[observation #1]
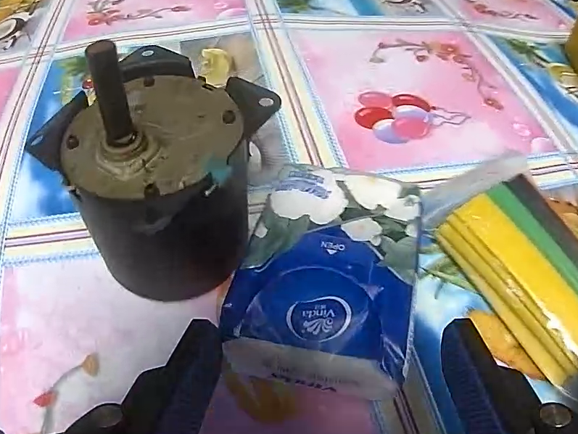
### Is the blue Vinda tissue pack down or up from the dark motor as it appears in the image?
Down.

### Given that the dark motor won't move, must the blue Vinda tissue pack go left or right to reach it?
Left.

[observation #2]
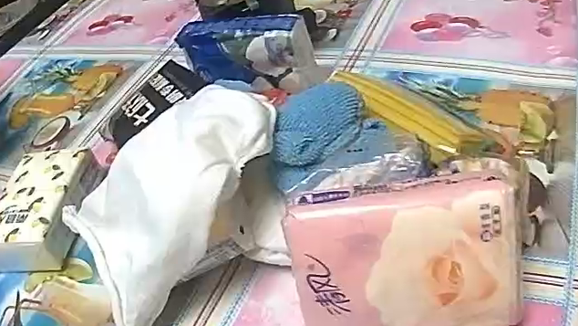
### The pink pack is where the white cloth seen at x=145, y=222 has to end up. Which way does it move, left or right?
Right.

